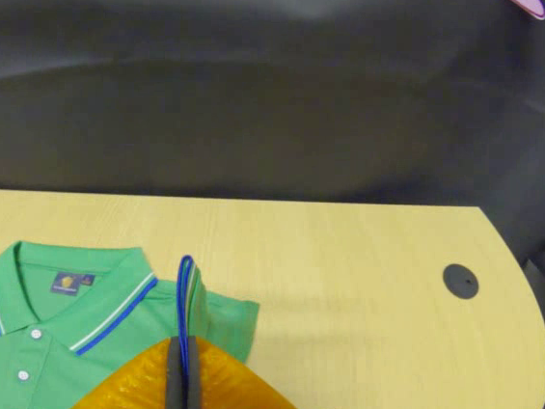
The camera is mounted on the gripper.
How do the bench at <382, 285> and pixel <254, 32> compare, which is closer to the camera?
1: pixel <254, 32> 2: the bench at <382, 285>
1
Give me the range from the camera to pixel <403, 93>.
1: 13.0 cm 2: 19.6 cm 3: 44.8 cm 4: 29.7 cm
4
Identify the one closer to the camera: pixel <427, 257> or the blue-and-white trimmed collar at <65, 289>.
1: the blue-and-white trimmed collar at <65, 289> 2: pixel <427, 257>
1
Work out how far the blue-and-white trimmed collar at <65, 289> is from the bench at <382, 285>.
1: 21.4 cm 2: 30.6 cm 3: 43.8 cm 4: 15.0 cm
2
Which is nearest the camera out of pixel <90, 145> and pixel <210, 68>?
1: pixel <210, 68> 2: pixel <90, 145>
1
how far between pixel <427, 257> and pixel <403, 93>
1: 6.7 cm 2: 11.7 cm 3: 20.6 cm
3
Depth of pixel <131, 232> from the viewer?
1: 58.6 cm 2: 30.2 cm
2
